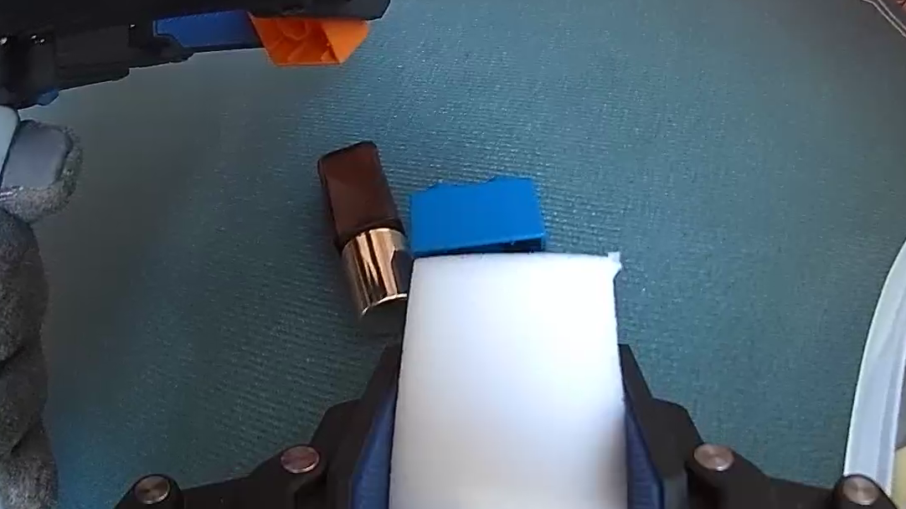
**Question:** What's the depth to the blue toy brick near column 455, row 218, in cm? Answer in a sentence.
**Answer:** From the viewpoint of this photo, the blue toy brick near column 455, row 218 is 11.9 cm away.

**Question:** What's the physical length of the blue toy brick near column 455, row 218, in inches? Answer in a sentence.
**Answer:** The longest visible dimension of the blue toy brick near column 455, row 218 is 1.2 in.

